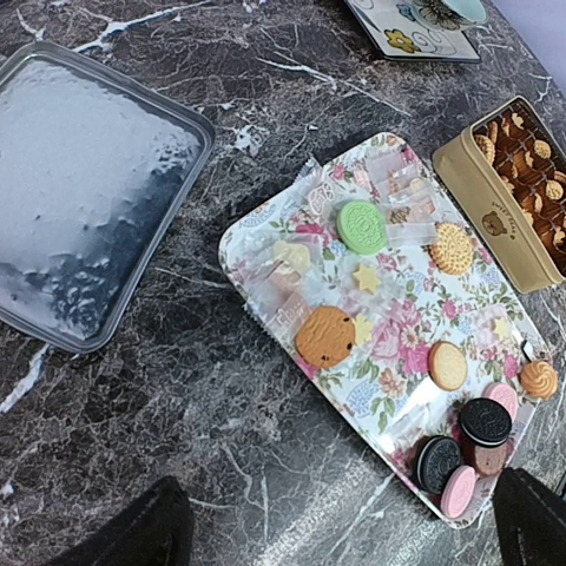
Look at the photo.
**Question:** You're trying to reach the green cookie at (360, 218). Move left or right?
**Answer:** right

**Question:** Please report the distance between the fingertips and the tan cookie at (326, 339). In metres, please.
**Answer:** 0.176m

**Question:** If the gripper were to line up with the flowery tray at (383, 392), would it shift left or right?
**Answer:** right

**Question:** Please report the distance between the lens and the green cookie at (360, 218). In metres, please.
**Answer:** 0.310m

